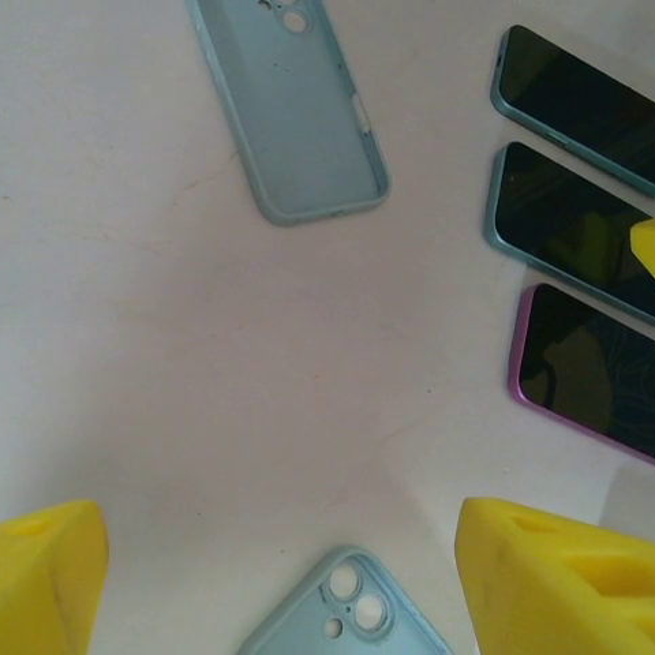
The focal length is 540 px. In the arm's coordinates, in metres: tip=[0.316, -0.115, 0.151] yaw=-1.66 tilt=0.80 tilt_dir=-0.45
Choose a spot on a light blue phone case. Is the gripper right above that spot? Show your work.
Light blue phone case: at (341, 612)
Where the gripper would land: (166, 505)
Offset right in the picture ≈ 0.075 m
Offset up in the picture ≈ -0.044 m
Picture right, in the arm's axes = (cos(yaw), sin(yaw)) = (cos(-1.66), sin(-1.66)) = (-0.089, -0.996)
Picture up, in the arm's axes = (-sin(yaw), cos(yaw)) = (0.996, -0.089)
Move = offset right × picture right + offset up × picture up = 0.075 × (-0.089, -0.996) + (-0.044) × (0.996, -0.089) = (-0.050, -0.071) m
Target = tip + move = (0.316, -0.115) + (-0.050, -0.071) = (0.266, -0.186) m
Length of the move = √((-0.050)² + (-0.071)²) = 0.087 m
Lined up (within 0.02 m)? 0.087 ≥ 0.02, so no
